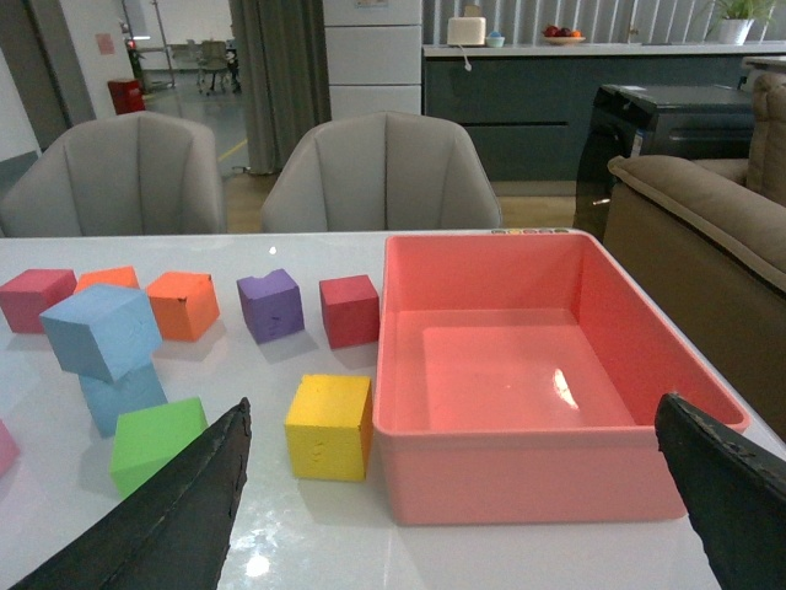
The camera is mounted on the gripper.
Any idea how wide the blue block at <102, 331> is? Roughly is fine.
About 9 cm
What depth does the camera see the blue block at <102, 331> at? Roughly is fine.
About 40 cm
